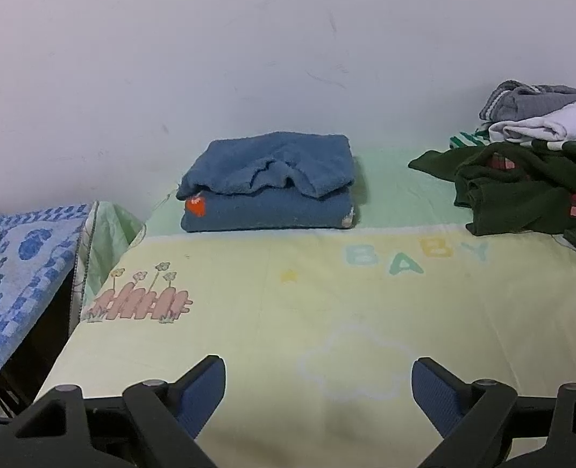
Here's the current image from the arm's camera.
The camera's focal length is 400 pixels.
Question: Nearer to camera: the surface at (454, 318), or the surface at (250, 17)?
Answer: surface at (454, 318)

Question: The surface at (535, 206) and the surface at (263, 66): which is further from the camera?
Answer: surface at (263, 66)

Question: Roughly how far is the surface at (535, 206) from the surface at (250, 17) in the actual scene? [inches]
Answer: 18.7

Question: Based on this photo, what's the distance between the surface at (16, 115) and the surface at (454, 318)? [inches]
Answer: 31.2

Question: Let me know the depth of the surface at (16, 115). [inches]
Answer: 24.2

